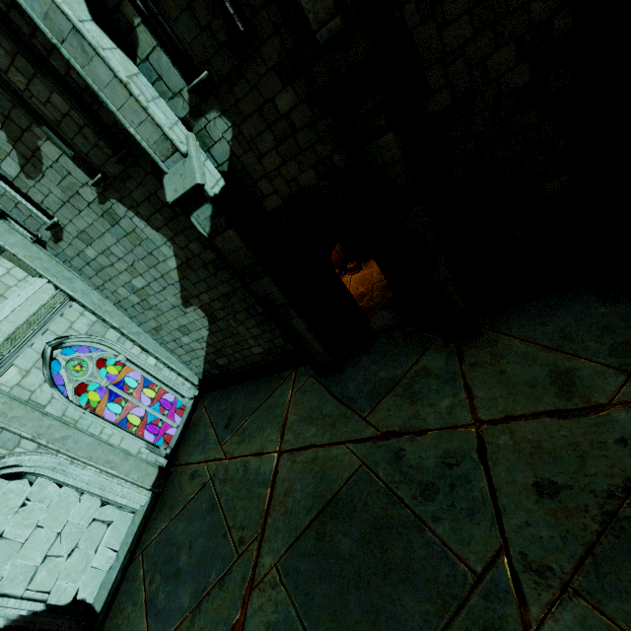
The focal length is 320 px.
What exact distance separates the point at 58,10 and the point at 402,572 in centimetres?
920

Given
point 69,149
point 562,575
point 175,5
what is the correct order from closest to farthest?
point 562,575 < point 175,5 < point 69,149

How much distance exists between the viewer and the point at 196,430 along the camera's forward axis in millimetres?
9602

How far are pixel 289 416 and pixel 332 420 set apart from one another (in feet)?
4.36

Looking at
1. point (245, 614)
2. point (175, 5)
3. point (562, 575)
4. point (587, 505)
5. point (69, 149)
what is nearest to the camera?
point (562, 575)

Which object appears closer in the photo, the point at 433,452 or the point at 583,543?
the point at 583,543

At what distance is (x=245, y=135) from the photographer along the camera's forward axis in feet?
18.0

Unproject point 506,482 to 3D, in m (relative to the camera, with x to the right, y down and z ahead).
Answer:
(2.78, 2.43, 4.59)

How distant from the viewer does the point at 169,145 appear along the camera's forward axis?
5363 millimetres

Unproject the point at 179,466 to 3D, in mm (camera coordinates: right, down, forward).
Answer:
(-3817, 4261, 8883)

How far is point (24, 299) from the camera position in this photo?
7.36 m

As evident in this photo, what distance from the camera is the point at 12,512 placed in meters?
6.56

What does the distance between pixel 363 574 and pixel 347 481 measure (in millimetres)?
1390

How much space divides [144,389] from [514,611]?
9742mm

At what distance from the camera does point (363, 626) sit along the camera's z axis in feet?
14.4

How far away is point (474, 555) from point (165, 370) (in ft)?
29.9

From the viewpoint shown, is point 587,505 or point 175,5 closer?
point 587,505

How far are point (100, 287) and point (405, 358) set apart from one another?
8220 mm

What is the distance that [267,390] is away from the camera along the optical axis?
29.5 ft

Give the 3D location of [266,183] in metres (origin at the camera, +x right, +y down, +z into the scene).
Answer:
(-0.92, -2.49, 5.97)

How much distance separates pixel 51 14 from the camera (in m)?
4.34

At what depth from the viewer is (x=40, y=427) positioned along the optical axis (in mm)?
6832

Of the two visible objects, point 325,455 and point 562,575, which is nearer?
point 562,575
